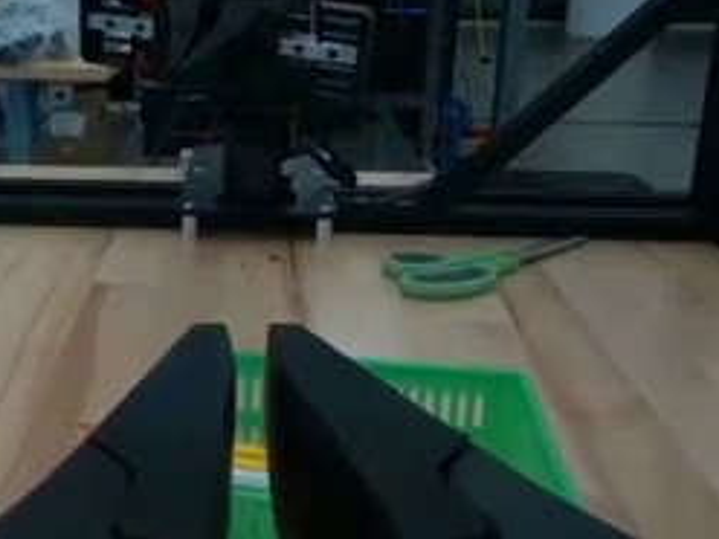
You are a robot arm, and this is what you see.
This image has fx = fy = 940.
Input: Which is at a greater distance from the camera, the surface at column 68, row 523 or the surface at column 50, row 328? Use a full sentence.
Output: Comparing the surface at column 50, row 328 and the surface at column 68, row 523, the more distant object is the surface at column 50, row 328.
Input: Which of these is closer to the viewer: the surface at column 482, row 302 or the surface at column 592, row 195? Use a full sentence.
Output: In the comparison between the surface at column 482, row 302 and the surface at column 592, row 195, the closer to the camera is the surface at column 482, row 302.
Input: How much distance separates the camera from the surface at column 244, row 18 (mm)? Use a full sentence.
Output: In camera coordinates, the surface at column 244, row 18 has a depth of 541 mm.
